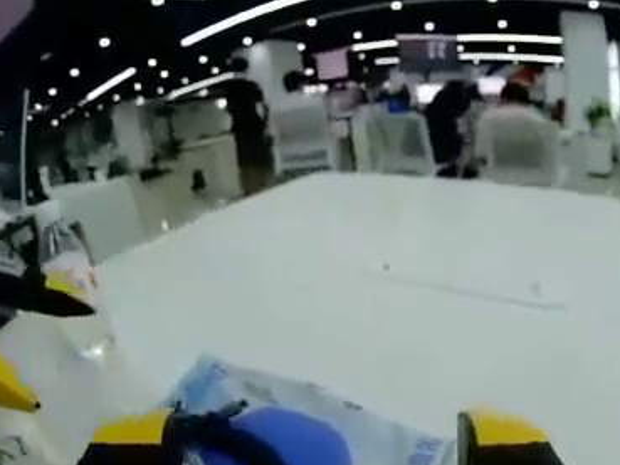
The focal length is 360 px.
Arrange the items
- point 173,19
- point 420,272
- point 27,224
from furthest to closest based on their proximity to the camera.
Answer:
point 173,19 → point 27,224 → point 420,272

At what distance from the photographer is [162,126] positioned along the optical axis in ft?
15.538

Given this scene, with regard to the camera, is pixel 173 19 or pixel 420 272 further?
pixel 173 19

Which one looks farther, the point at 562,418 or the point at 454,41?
the point at 454,41

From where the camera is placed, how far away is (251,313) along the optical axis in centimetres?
40.3

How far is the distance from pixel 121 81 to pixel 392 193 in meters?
4.994

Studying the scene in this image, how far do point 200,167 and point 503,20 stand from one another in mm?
5011

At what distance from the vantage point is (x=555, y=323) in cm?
29.9

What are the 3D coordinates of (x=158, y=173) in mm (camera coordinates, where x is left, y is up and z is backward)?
(2179, 878, -4797)

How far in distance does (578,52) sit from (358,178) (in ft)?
17.027

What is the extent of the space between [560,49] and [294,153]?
4.456 metres

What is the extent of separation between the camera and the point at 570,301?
1.078 feet

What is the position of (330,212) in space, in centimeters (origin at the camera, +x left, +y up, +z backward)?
(-4.3, 4.3, -75.6)

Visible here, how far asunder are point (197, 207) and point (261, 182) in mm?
993

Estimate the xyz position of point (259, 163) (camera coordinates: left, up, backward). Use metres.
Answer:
(0.517, 0.714, -3.612)

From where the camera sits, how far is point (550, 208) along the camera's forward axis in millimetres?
639

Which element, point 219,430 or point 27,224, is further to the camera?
point 27,224

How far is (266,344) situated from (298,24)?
5.410 m

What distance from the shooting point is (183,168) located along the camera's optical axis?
4.802m

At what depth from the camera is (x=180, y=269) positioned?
0.554 m

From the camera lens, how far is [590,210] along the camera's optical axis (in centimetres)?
61.1

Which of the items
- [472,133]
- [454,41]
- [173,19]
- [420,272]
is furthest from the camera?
[173,19]

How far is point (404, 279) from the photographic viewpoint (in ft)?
1.432
